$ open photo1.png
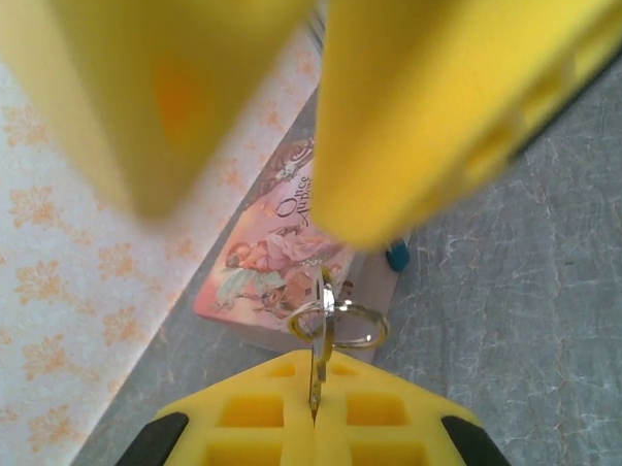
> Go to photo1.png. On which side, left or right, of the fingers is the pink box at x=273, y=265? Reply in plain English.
left
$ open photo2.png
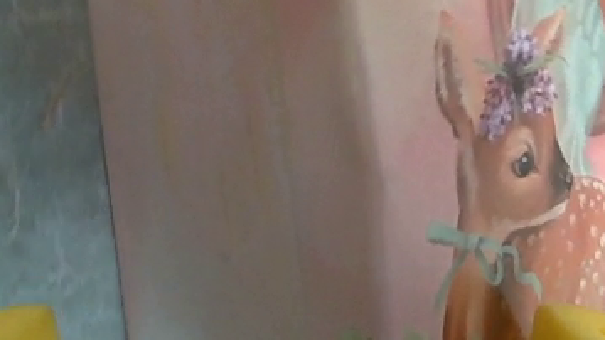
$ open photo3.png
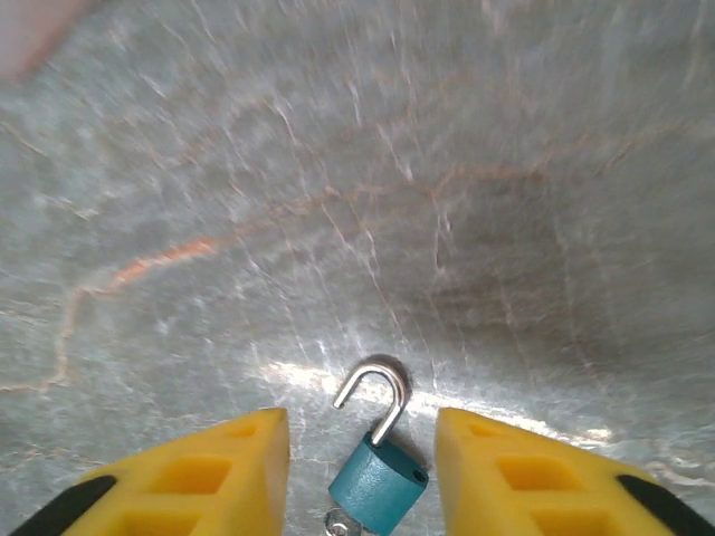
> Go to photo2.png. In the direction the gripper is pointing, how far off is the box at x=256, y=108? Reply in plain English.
It's 9 millimetres.
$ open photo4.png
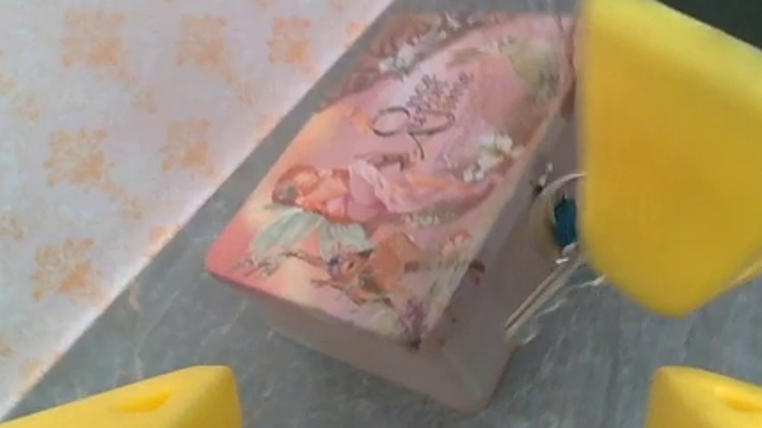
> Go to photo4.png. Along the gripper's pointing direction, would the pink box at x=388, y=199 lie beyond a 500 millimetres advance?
No.
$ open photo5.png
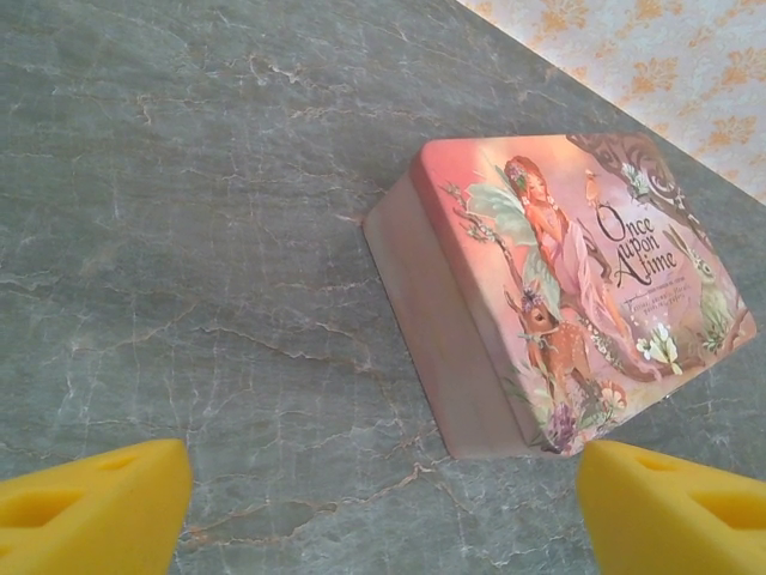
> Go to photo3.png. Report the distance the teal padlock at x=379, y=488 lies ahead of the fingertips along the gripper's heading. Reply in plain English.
That'd be 22 millimetres.
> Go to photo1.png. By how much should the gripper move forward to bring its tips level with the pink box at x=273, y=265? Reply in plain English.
265 millimetres from the fingertips.
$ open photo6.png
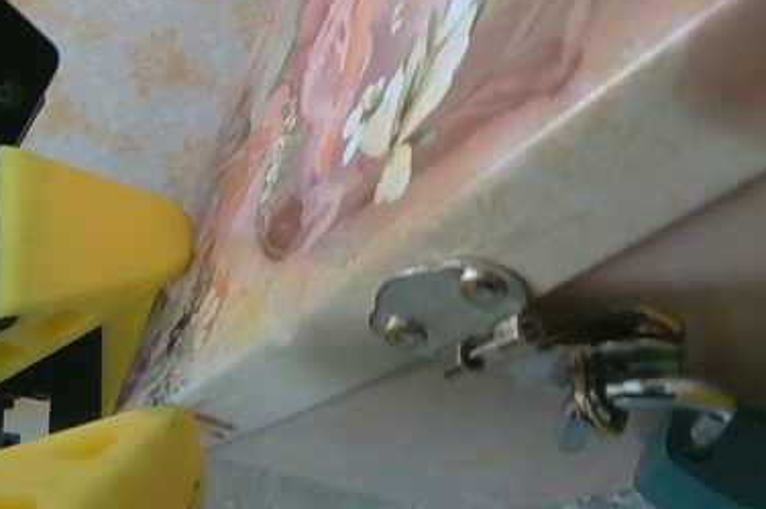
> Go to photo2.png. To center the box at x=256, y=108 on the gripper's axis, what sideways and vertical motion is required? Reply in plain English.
Needs 5 millimetres left and 32 millimetres up to point at the box at x=256, y=108.
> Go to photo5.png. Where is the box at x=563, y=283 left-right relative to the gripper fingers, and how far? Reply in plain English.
101 millimetres right, more or less.
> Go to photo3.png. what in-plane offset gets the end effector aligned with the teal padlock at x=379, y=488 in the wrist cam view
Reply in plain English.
5 millimetres right and 49 millimetres down should do it.
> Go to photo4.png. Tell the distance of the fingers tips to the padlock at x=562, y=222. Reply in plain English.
That's about 328 millimetres.
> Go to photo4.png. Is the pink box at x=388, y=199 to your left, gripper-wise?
Yes.
